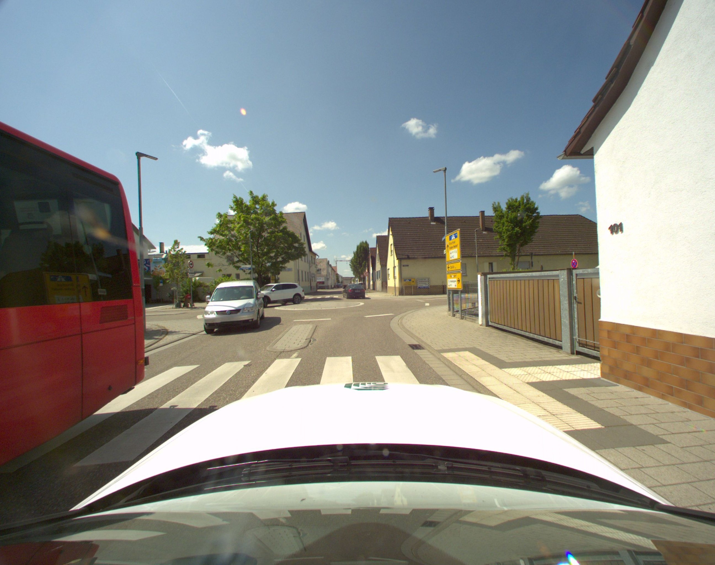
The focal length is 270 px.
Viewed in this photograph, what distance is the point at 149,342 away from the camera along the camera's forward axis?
347cm

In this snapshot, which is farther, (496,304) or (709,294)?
(496,304)

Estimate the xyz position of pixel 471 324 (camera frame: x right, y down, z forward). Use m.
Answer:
(3.49, 1.38, 8.55)

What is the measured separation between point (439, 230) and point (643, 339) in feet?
92.7

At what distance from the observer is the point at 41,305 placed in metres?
2.27

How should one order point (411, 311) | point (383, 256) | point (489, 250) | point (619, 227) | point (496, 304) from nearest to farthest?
point (619, 227), point (496, 304), point (411, 311), point (489, 250), point (383, 256)

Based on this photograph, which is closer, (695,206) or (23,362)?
(23,362)

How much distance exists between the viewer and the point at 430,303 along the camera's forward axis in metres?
17.7

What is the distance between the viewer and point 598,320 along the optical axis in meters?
3.90

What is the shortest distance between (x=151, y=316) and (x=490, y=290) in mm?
8122

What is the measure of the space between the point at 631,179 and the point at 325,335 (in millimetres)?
6844

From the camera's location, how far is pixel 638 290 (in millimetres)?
3383

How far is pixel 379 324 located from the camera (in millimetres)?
9557

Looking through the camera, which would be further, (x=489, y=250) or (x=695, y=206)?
(x=489, y=250)

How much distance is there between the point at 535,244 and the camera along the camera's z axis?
2943 cm

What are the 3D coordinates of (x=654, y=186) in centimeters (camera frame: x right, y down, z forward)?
(346, -110, 317)

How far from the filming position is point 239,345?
699 cm

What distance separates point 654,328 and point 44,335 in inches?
246

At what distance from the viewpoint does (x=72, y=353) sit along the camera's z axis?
2494 millimetres

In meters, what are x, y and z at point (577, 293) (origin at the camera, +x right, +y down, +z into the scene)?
(4.03, 0.23, 5.02)

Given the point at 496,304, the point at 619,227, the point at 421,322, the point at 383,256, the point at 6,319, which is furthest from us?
the point at 383,256

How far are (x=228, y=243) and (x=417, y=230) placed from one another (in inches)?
777

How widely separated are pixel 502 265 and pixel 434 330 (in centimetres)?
2427
